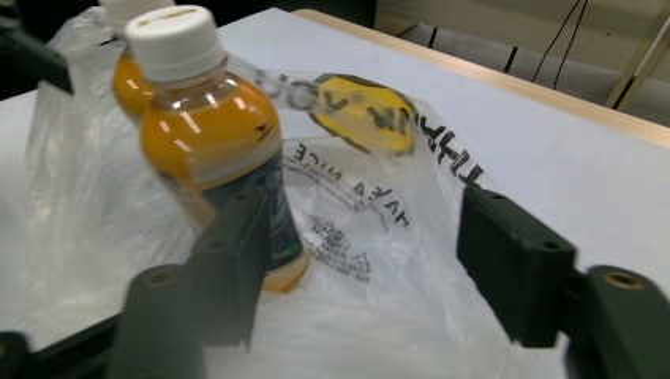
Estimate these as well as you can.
In this image, is the orange bottle at (209, 149) over 0.05 m away from the camera? Return a boolean.
=> true
please estimate depth for the white bench at (553, 158)
(in meters)
=> 0.294
Depth comparison between the point at (493, 79) and the point at (228, 187): which is farther?
=> point at (493, 79)
How long would a straight line from the point at (228, 187) to the orange bottle at (209, 149) be (meters)?
=> 0.019
Guess how far the point at (394, 333) is from the lens. (in meters)
=> 0.198
What's the z-distance of the point at (236, 149) from the camera (meters)?
=> 0.136
Distance of the point at (493, 79) relative to the white bench at (553, 158) (meters)?
=> 0.161
I want to know how far the point at (462, 360) is from the point at (236, 149). (in meters)
=> 0.163
